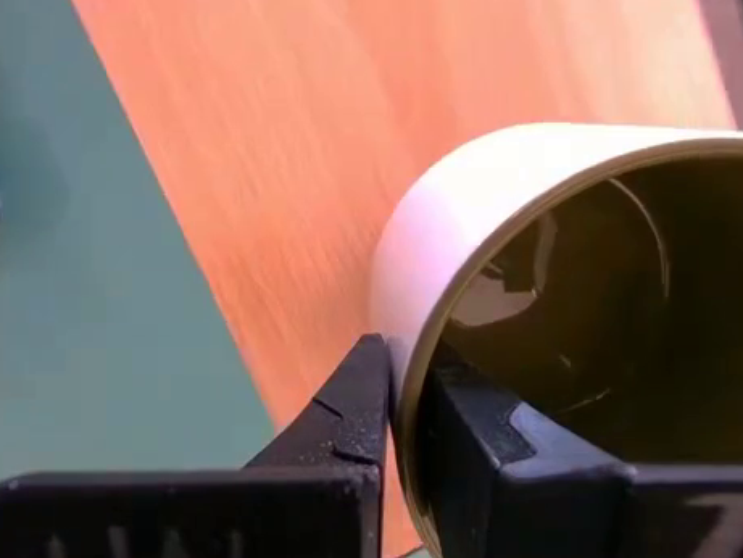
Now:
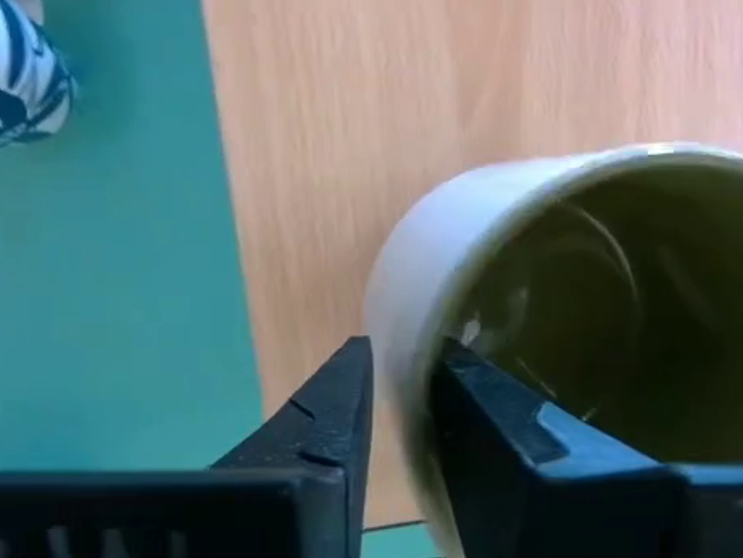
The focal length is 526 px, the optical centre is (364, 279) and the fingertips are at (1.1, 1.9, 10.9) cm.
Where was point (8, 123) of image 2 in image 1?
out of view
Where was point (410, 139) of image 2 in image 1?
[357, 156]
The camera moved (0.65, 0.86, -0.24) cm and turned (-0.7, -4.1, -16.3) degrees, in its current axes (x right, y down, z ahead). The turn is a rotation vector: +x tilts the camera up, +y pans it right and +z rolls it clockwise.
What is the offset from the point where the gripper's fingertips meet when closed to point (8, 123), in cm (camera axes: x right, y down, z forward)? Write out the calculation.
Same point in image 1: out of view, so can't triangulate
Estimated depth ≈ 25.1 cm
Right of the camera ≈ -17.2 cm
Down from the camera ≈ -7.5 cm
From the fingertips = (right, down, depth) - fingertips = (-17.2, -7.5, 25.1) - (1.1, 1.9, 10.9) = (-18.3, -9.4, 14.2) cm
Would the fingertips close on that exact spot? no
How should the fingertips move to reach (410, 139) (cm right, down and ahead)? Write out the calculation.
Same point in image 1: (357, 156)
Lens distortion: small
Corrected for the turn = (357, 156) rotated by (0.7, 4.1, 16.3) degrees = (430, 157)
Disparity in x = 430 - 410 = 20 px
Pixels from centre = 430 - 364 = 66 px
Depth = (focal length × move right - pixels from centre × move ahead) / disparity = (526 × 0.65 - 66 × (-0.24)) / 20 = (341.9 - (-15.84)) / 20 = 357.74 / 20 = 17.9 cm
Right of the camera = (x - centre x) × depth / focal length = (410 - 364) × 17.9 / 526 = 1.6 cm
Down from the camera = (y - centre y) × depth / focal length = (139 - 279) × 17.9 / 526 = -4.8 cm
From the fingertips = (right, down, depth) - fingertips = (1.6, -4.8, 17.9) - (1.1, 1.9, 10.9) = (0.5, -6.7, 7.0) cm
Would the fingertips close on that exact spot? no
